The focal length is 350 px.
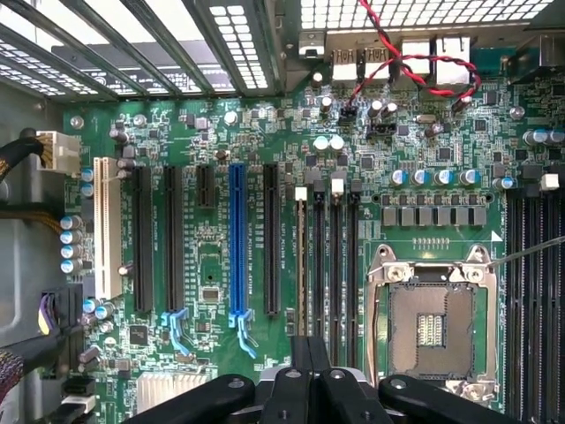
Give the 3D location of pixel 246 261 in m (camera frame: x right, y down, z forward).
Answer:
(-0.022, 0.028, 0.215)

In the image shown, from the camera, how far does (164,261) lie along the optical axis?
8.61 inches

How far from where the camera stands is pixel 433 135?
203 millimetres

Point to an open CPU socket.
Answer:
[433,318]

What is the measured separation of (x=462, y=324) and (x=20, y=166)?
11.01 inches

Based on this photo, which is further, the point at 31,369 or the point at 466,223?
the point at 466,223

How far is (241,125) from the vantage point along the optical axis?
21.6 centimetres

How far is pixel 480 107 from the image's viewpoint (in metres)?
0.206

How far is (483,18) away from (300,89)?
0.327ft

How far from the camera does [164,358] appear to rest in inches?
8.73

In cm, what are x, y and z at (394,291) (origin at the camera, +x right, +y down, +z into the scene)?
(6.8, 4.6, 20.9)

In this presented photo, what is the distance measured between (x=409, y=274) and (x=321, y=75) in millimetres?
131

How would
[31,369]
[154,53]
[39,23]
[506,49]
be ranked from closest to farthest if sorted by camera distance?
1. [39,23]
2. [31,369]
3. [506,49]
4. [154,53]

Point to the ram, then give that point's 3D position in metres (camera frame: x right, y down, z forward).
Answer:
(301, 266), at (0.012, 0.030, 0.210)

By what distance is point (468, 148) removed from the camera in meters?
0.207

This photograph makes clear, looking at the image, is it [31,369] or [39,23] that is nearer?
[39,23]

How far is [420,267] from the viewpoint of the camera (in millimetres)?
209

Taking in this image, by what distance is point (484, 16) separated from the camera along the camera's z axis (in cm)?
16.3

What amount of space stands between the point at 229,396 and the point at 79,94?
20.2cm
